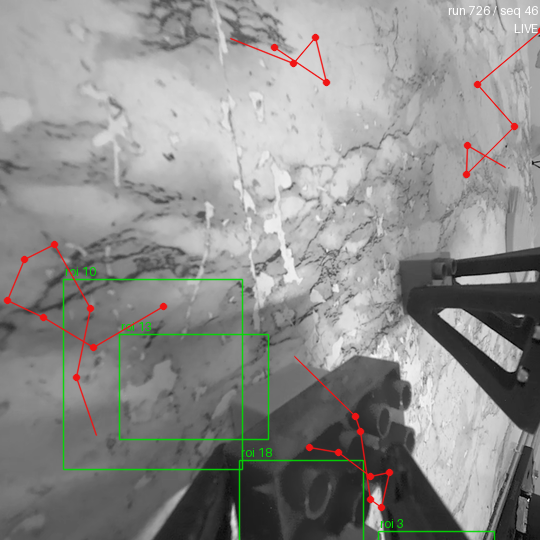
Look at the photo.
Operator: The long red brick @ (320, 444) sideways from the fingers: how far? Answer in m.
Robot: right by 0.004 metres
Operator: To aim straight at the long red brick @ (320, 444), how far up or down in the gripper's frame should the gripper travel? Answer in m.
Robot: up by 0.019 metres
